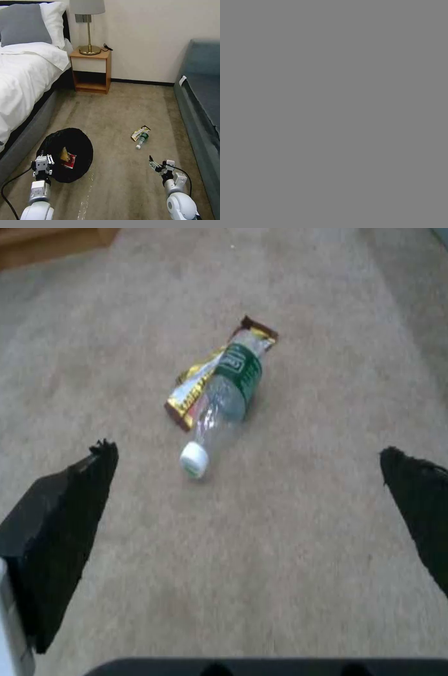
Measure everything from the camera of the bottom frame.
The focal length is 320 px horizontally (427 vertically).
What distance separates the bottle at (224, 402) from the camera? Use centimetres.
39.9 centimetres
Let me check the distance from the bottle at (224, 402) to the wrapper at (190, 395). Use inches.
3.2 inches
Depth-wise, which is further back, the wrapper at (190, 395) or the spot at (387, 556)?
the wrapper at (190, 395)
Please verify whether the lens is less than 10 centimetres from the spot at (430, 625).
no
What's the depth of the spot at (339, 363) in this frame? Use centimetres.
47.2 centimetres
